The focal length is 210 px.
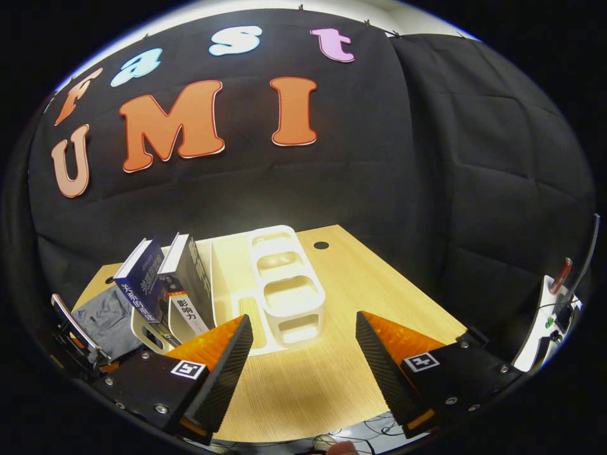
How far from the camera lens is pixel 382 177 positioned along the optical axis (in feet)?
2.67

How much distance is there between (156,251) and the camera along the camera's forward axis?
0.33 metres

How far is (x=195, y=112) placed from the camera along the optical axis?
453 millimetres

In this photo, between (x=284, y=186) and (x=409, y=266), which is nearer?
(x=284, y=186)

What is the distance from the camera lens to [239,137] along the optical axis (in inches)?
21.85

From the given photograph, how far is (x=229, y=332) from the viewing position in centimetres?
10.9

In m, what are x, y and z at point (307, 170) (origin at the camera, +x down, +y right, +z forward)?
(-0.230, 0.016, 0.698)

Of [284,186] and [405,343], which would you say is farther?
[284,186]

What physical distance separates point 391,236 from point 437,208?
32.6 centimetres

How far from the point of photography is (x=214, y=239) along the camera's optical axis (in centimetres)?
41.0

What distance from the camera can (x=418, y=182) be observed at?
800 mm

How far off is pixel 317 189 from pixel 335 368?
65.6cm

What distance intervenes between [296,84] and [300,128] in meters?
0.18

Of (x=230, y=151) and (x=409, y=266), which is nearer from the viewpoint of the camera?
(x=230, y=151)

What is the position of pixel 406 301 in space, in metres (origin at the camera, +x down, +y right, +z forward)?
(0.203, 0.255, 0.418)

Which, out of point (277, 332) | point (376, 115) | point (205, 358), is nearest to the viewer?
point (205, 358)

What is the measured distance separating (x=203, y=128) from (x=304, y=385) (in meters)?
0.77

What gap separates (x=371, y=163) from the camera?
2.501 feet

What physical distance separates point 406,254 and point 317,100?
926mm

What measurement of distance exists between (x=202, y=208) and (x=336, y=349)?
62.5cm

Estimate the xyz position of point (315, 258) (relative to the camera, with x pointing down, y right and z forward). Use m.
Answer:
(0.111, 0.039, 0.627)

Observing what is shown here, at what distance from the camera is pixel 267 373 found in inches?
10.87

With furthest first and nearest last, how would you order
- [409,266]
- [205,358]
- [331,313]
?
[409,266] → [331,313] → [205,358]
